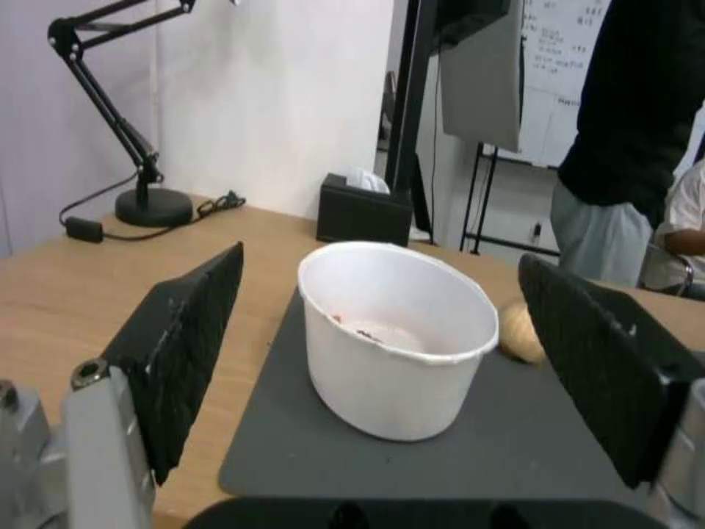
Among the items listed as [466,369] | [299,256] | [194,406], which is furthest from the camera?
[299,256]

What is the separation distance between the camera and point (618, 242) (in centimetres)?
112.5

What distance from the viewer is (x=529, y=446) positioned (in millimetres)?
374

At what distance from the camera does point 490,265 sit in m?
0.80

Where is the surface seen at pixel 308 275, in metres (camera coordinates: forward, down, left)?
(0.419, 0.009, 0.051)

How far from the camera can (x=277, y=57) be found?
30.83 inches

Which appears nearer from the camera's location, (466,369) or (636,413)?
(636,413)

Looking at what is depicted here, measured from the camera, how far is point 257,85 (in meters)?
0.80

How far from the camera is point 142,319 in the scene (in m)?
0.09

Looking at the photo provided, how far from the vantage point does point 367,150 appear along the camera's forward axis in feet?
2.71

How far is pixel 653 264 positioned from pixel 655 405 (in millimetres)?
2259

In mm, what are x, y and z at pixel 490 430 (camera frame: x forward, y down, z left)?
(386, 135, -151)

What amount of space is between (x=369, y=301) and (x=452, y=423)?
17.0 centimetres

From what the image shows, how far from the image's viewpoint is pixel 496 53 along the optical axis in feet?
5.23

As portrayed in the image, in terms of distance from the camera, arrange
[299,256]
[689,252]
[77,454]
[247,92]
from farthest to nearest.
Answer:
1. [689,252]
2. [247,92]
3. [299,256]
4. [77,454]

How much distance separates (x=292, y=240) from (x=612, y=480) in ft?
1.89

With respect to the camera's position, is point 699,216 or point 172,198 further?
point 699,216

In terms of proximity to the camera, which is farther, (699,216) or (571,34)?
(571,34)

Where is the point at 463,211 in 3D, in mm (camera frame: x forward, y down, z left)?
(2896, -325, -908)

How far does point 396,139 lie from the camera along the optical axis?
3.507 ft

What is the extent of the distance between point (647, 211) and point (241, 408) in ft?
4.30

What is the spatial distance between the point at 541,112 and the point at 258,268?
263.1 centimetres

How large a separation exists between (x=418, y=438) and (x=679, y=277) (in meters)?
2.05
